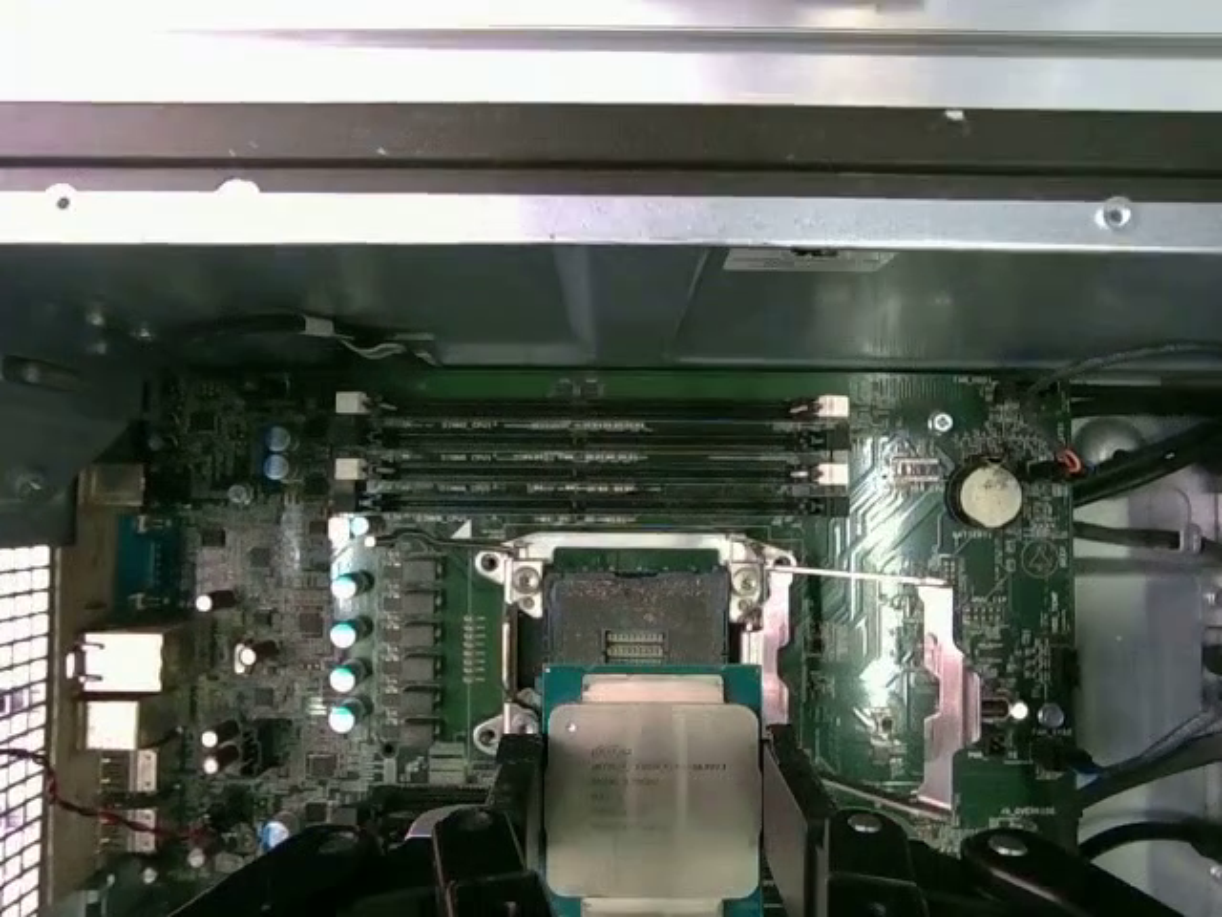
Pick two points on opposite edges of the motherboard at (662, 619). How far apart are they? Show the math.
Physical span: about 28.3 cm
Edge pixels: (193, 633), (1072, 607)
Apparent span = sqrt((1072 - 193)^2 + (633 - 607)^2) = 879 px
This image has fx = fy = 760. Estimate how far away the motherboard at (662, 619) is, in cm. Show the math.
Distance = focal length * physical span / apparent span = 760 * 28.3 / 879 = 24.5 cm
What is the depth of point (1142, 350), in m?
0.207
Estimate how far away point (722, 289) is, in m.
0.161
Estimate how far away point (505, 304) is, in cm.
17.7
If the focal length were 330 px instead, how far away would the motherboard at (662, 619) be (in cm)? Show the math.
Distance = focal length * physical span / apparent span = 330 * 28.3 / 879 = 10.6 cm
